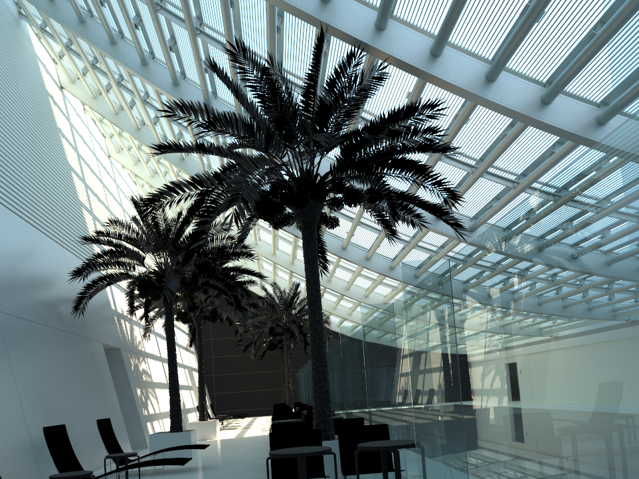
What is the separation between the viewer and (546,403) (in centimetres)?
388

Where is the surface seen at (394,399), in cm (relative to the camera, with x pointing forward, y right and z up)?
(837, 113, -236)

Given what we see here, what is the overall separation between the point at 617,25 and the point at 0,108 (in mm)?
13000

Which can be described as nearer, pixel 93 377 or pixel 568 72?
pixel 568 72

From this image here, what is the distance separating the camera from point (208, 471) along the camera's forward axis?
416 inches

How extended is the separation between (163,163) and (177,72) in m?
9.97

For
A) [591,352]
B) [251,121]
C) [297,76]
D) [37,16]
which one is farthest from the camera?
[37,16]

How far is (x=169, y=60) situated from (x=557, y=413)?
530 inches

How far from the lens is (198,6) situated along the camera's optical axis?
12.8 metres

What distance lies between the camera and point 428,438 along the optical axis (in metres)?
5.52

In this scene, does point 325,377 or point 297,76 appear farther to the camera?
point 297,76

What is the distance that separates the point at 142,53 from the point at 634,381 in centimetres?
1501

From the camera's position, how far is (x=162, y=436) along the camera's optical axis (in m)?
13.3

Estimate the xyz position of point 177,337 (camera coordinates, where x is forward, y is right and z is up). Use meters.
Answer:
(31.32, -7.82, -5.34)

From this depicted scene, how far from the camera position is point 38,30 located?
19.5 metres

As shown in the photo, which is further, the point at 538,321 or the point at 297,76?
the point at 297,76

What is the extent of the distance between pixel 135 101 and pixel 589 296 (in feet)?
64.3

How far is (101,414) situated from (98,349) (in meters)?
2.26

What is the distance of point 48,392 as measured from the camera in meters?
11.1

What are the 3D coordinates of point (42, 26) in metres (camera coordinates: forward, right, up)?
(19.58, -8.61, 6.47)

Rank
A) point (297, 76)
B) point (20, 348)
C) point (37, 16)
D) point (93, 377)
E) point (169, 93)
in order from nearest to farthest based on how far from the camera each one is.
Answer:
point (20, 348), point (297, 76), point (93, 377), point (169, 93), point (37, 16)

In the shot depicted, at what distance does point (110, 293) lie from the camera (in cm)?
1920

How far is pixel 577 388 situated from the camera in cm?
348
